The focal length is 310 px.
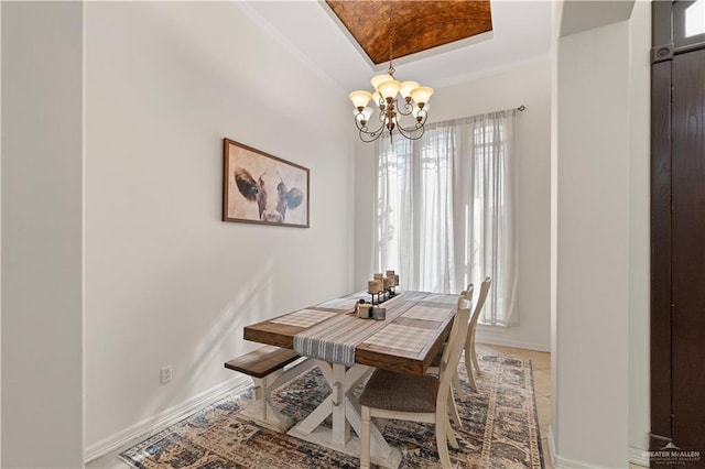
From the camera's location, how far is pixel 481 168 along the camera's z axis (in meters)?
3.69

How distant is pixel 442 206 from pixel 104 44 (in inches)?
135

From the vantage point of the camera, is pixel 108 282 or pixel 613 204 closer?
pixel 613 204

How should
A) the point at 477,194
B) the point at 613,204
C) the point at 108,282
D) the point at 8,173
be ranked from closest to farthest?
1. the point at 8,173
2. the point at 613,204
3. the point at 108,282
4. the point at 477,194

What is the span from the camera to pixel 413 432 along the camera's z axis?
1982 millimetres

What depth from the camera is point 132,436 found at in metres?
1.90

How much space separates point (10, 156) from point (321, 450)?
197cm

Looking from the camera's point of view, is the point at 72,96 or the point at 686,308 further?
the point at 686,308

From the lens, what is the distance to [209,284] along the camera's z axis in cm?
243

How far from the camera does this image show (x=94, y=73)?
5.74ft

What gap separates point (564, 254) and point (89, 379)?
8.89 ft

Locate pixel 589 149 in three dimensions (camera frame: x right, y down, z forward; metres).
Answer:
(1.22, -0.44, 1.58)

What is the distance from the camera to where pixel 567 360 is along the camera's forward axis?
5.29 feet

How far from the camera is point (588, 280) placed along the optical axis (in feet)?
5.19

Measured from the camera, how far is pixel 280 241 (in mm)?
3160

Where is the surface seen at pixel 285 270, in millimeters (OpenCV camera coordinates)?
(-703, 378, 3236)

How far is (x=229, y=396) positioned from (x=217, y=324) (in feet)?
1.90

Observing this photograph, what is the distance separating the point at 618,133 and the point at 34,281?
2165 mm

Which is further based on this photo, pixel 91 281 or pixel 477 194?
pixel 477 194

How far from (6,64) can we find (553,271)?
223 cm

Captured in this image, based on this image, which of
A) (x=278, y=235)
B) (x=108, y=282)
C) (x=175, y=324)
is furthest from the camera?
(x=278, y=235)

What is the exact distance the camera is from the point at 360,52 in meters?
3.45

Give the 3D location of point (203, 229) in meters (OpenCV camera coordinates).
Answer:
(-1.16, -0.04, 2.38)
